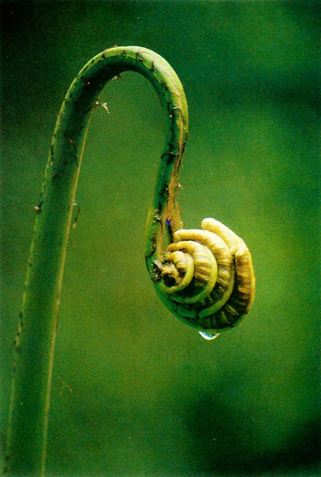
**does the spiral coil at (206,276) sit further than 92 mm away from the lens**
yep

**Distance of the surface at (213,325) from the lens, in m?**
That's 0.145 m.

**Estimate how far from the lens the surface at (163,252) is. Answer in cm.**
Maybe 14.5 cm.

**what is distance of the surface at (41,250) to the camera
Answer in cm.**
Somewhere near 16.0 cm.

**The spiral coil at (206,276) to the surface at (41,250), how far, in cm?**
I get 4.3 cm.

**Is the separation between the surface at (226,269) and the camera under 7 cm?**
nope

